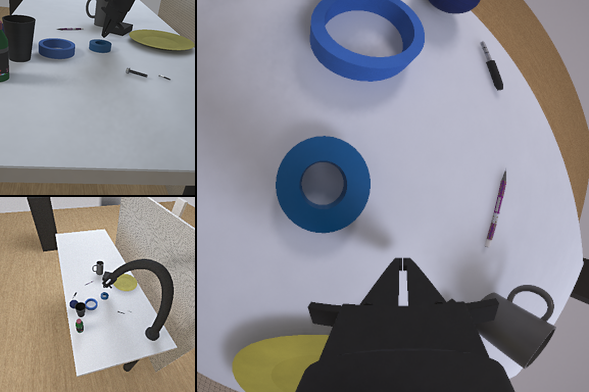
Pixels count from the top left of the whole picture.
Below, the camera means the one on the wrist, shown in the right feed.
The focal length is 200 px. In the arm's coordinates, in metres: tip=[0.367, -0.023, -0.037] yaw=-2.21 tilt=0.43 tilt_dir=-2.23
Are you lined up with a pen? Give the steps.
Pen: at (496, 210)
Spot straight below the gripper: (396, 254)
Gap right in the picture ≈ 0.128 m
Gap up in the picture ≈ 0.026 m
Picture right, in the arm's axes = (cos(yaw), sin(yaw)) = (cos(-2.21), sin(-2.21)) = (-0.597, -0.803)
Picture up, in the arm's axes = (-sin(yaw), cos(yaw)) = (0.803, -0.597)
Move = gap right · picture right + gap up · picture up = 0.128 · (-0.597, -0.803) + 0.026 · (0.803, -0.597) = (-0.056, -0.118) m
New position = tip + move = (0.367, -0.023) + (-0.056, -0.118) = (0.311, -0.141) m
Length of the move = √((-0.056)² + (-0.118)²) = 0.131 m
Lined up (within 0.02 m)? 0.131 ≥ 0.02, so no
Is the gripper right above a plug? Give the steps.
Plug: at (492, 69)
Spot straight below the gripper: (396, 254)
Gap right in the picture ≈ 0.130 m
Gap up in the picture ≈ 0.202 m
Picture right, in the arm's axes = (cos(yaw), sin(yaw)) = (cos(-2.21), sin(-2.21)) = (-0.597, -0.803)
Picture up, in the arm's axes = (-sin(yaw), cos(yaw)) = (0.803, -0.597)
Move = gap right · picture right + gap up · picture up = 0.130 · (-0.597, -0.803) + 0.202 · (0.803, -0.597) = (0.085, -0.225) m
New position = tip + move = (0.367, -0.023) + (0.085, -0.225) = (0.452, -0.248) m
Length of the move = √(0.085² + (-0.225)²) = 0.241 m
Lined up (within 0.02 m)? 0.241 ≥ 0.02, so no
